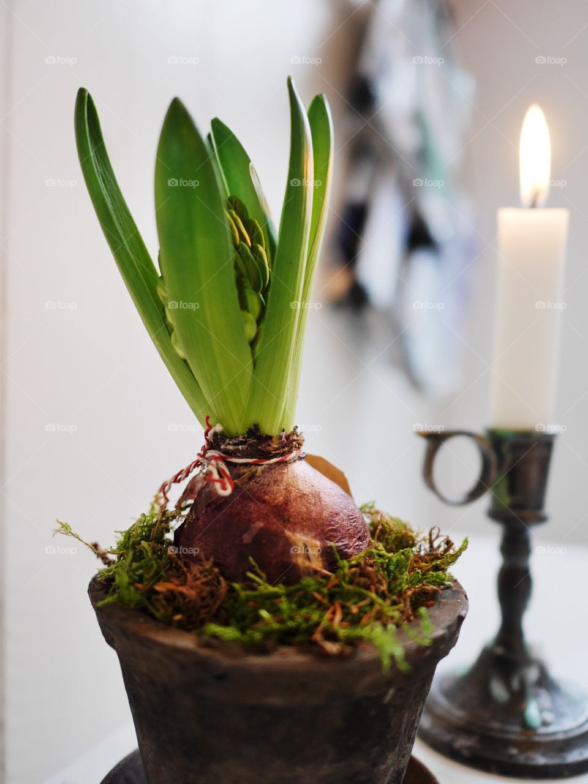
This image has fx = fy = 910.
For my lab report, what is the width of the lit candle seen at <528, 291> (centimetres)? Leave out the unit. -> 2.4
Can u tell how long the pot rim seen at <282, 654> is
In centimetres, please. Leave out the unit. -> 8.9
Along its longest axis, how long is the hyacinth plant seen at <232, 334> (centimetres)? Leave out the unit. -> 14.1
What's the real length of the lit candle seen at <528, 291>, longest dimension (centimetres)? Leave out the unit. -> 12.0
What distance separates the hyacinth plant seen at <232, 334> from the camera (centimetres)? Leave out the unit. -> 26.2
